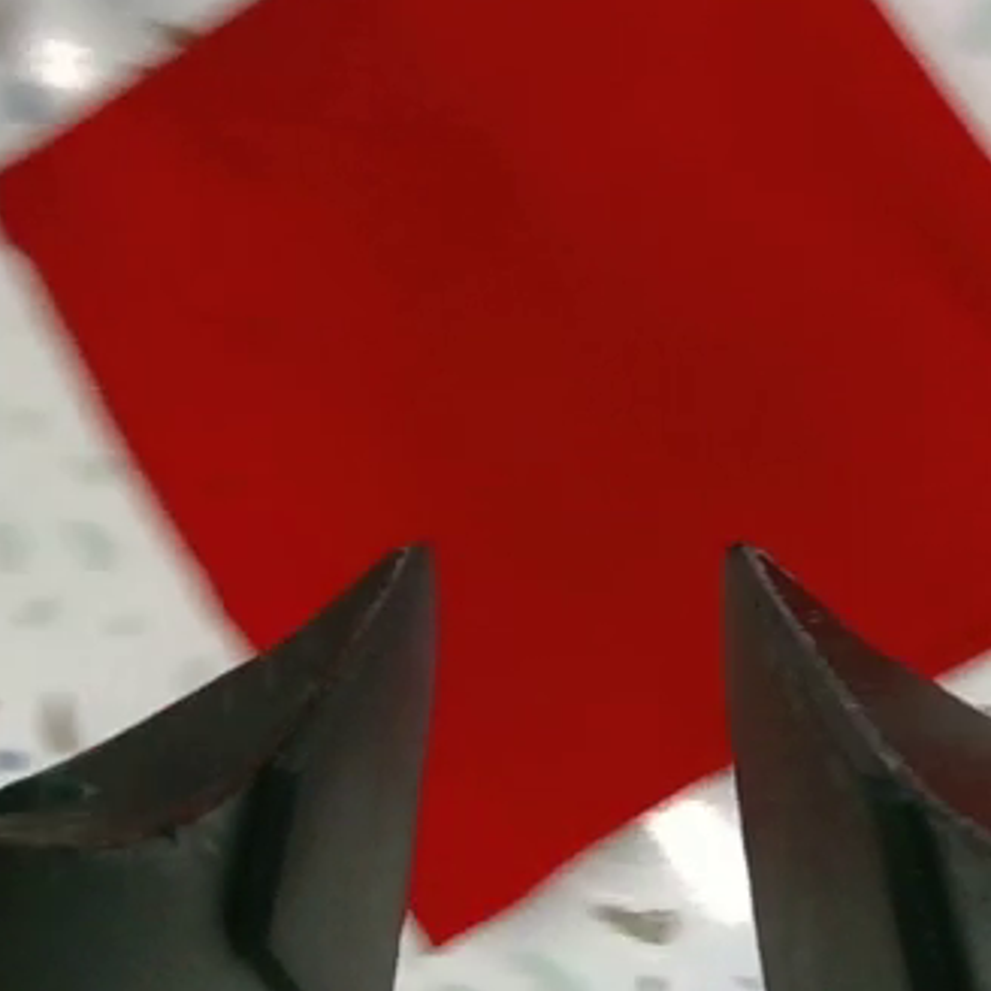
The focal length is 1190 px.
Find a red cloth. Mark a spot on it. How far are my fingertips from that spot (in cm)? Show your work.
Where the fingertips would meet: pixel (575, 576), depth ≈ 14.9 cm
Red cloth: pixel (557, 246), depth ≈ 28.7 cm
Ahead = object depth − fingertip depth = 28.7 − 14.9 = 13.8 cm
Right of the fingertips ≈ -0.6 cm
Down from the fingertips ≈ -6.3 cm
Distance = √(ahead² + right² + down²) = √(13.8² + (-0.6)² + (-6.3)²) = 15.2 cm
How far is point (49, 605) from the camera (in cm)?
32.3
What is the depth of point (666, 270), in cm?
28.4
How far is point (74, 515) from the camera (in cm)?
31.9
